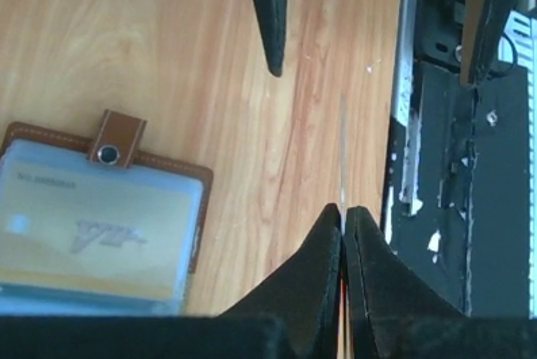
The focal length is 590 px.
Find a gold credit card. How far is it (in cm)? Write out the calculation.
Position in the image: (89, 232)
Edge pixels: (82, 290), (95, 175)
Size in the image = sqrt((95 - 82)**2 + (290 - 175)**2) = 116 px
Physical size ~ 5.4 cm
Distance from the camera = focal length * physical size / size in the image = 590 * 5.4 / 116 = 27.5 cm
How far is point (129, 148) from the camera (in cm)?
29.6
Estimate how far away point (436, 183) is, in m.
0.40
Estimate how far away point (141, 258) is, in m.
0.28
